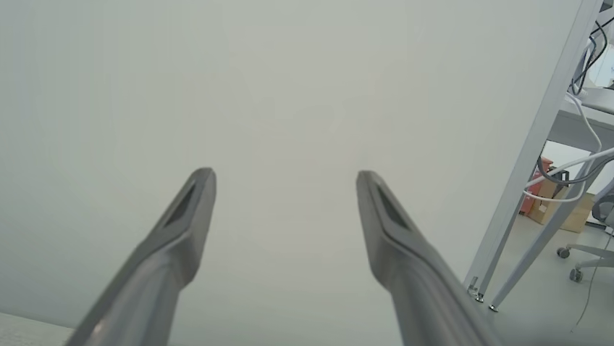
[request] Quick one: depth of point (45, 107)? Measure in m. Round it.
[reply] Roughly 0.46 metres.
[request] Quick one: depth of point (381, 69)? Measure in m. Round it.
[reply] Roughly 0.47 metres.
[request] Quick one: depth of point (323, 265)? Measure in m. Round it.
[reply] Roughly 0.56 metres.
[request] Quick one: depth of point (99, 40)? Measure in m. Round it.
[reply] Roughly 0.44 metres.
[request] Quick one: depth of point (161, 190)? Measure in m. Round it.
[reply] Roughly 0.51 metres.
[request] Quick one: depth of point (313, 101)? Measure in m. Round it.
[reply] Roughly 0.48 metres.
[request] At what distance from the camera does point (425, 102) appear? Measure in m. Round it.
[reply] Around 0.49 metres.
